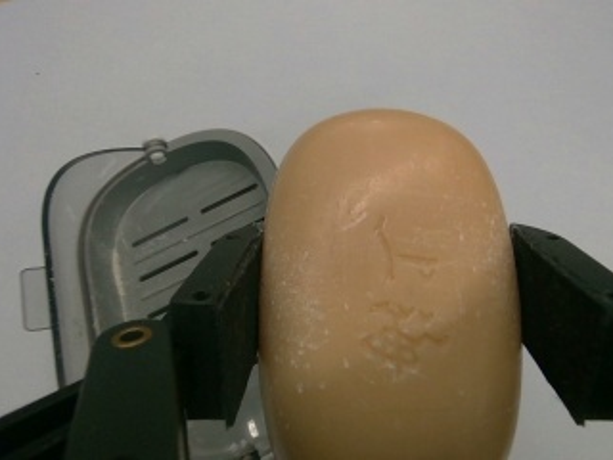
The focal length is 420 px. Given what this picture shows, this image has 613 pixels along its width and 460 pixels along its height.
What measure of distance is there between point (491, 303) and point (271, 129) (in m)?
0.187

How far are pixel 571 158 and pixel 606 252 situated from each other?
0.061 metres

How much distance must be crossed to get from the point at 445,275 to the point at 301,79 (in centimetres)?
21.2

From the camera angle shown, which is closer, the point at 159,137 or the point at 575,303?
the point at 575,303

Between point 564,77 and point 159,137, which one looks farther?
point 564,77

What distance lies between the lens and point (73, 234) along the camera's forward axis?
6.40 inches

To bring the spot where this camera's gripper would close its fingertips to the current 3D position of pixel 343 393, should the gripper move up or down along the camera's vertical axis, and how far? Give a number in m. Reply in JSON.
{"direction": "down", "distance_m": 0.021}

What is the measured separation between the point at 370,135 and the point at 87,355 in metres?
0.122

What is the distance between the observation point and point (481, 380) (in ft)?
0.240

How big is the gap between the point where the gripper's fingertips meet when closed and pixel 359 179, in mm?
34

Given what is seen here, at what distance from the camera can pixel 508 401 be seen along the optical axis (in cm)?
7.6

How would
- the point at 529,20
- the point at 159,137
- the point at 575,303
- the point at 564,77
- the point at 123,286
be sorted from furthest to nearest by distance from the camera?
the point at 529,20, the point at 564,77, the point at 159,137, the point at 123,286, the point at 575,303

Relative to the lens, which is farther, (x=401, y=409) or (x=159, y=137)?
(x=159, y=137)

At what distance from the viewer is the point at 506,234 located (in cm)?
8.9

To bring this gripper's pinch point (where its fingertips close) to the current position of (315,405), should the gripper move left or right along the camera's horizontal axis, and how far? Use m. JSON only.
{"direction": "left", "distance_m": 0.018}

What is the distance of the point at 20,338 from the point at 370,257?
176 mm

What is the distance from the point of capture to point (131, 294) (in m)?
0.168

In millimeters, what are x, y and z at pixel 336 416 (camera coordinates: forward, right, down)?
(72, 5, 33)

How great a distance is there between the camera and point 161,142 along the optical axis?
0.175 metres

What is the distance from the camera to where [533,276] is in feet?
0.269

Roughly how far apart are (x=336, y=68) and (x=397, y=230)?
21.3 cm

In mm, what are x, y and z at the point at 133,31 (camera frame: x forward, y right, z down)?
(282, -113, -130)

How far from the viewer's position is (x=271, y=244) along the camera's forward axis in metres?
0.090

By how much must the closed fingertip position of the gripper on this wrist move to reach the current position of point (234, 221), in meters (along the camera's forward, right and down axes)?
(0.056, -0.048, -0.011)

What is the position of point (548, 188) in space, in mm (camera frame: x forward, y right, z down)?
(219, 135, -23)

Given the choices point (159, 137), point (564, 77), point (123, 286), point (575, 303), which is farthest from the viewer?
point (564, 77)

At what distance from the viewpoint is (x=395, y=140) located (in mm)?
90
